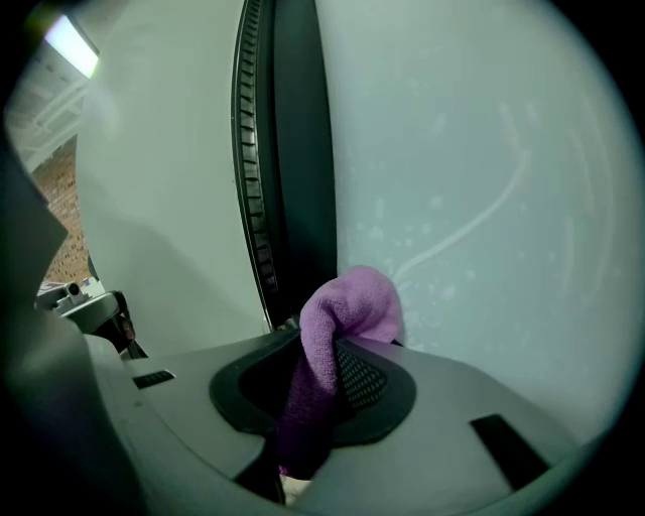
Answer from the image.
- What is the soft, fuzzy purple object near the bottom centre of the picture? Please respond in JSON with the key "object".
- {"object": "cloth"}
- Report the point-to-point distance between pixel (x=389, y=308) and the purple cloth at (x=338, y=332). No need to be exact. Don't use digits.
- forty-six millimetres
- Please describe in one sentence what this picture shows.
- A gripper holds a purple cloth in front of a pale, marked surface, with a dark vertical strip that has a ridged edge behind it.
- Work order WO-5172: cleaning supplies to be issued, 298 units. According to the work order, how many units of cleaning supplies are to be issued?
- 298 units
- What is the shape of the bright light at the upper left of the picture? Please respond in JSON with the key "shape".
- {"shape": "rectangular"}
